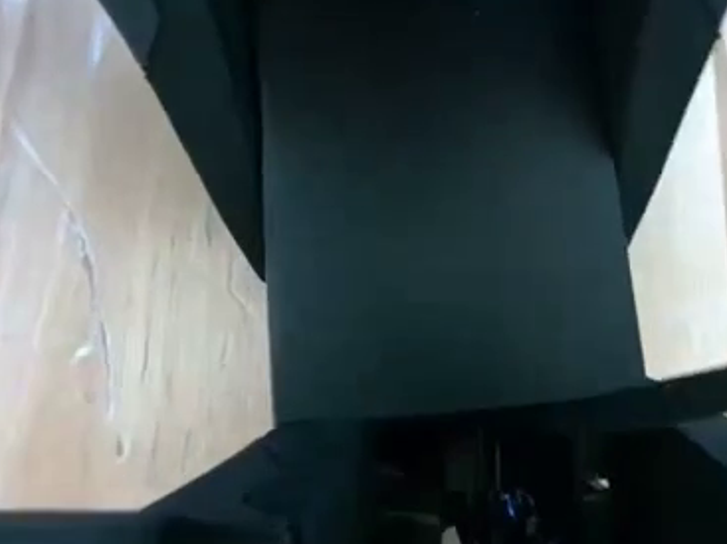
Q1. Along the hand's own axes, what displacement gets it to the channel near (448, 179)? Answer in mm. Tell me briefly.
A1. Roughly 6 millimetres left, 39 millimetres up and 13 millimetres back.

